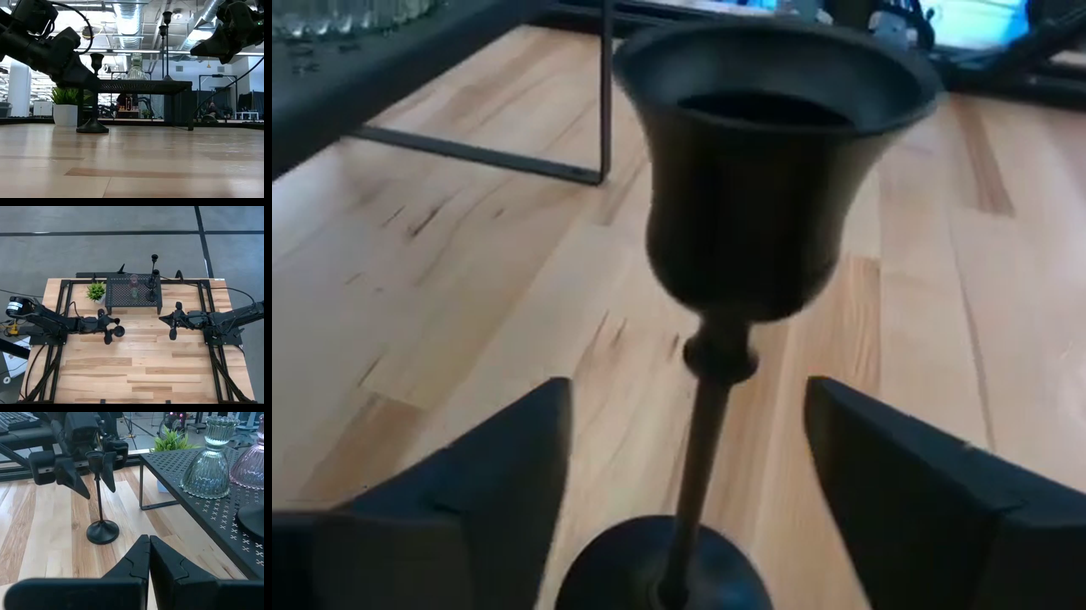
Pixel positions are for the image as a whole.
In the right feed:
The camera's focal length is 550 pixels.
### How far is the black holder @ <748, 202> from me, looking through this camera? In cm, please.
5.6 centimeters or so.

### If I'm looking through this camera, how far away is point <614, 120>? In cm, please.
The camera is 44.2 centimeters from point <614, 120>.

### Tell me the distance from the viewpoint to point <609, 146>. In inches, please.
14.0 inches from the camera.

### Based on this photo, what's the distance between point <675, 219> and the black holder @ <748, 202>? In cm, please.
It's about 0.9 centimeters.

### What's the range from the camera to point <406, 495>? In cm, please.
Somewhere near 5.9 centimeters.

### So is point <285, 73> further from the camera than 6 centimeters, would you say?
yes

